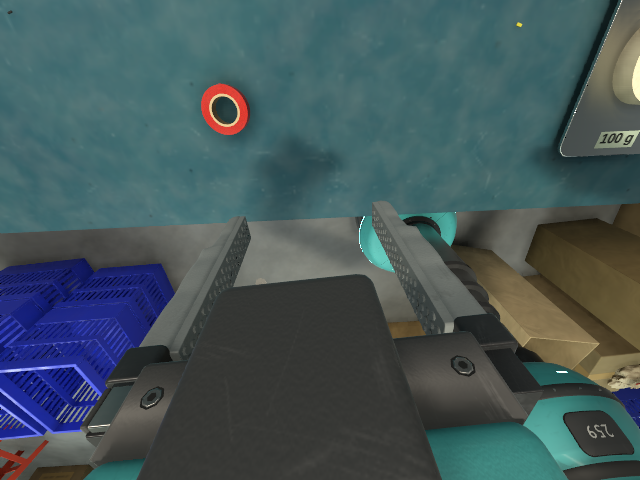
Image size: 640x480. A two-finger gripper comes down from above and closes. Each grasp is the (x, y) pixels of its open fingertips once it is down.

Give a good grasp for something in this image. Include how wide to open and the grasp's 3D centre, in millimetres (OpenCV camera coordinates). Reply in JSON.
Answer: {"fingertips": [[216, 75], [238, 140]], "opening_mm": 84, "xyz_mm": [-131, -185, 364]}

